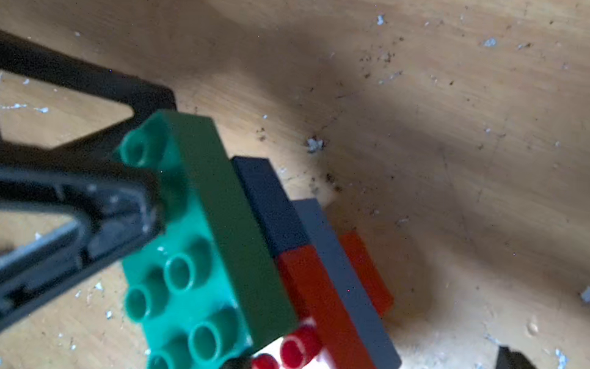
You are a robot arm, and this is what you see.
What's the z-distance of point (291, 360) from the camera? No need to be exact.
12 centimetres.
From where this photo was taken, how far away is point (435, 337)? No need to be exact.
15 centimetres.
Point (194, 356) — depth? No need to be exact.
11 centimetres.
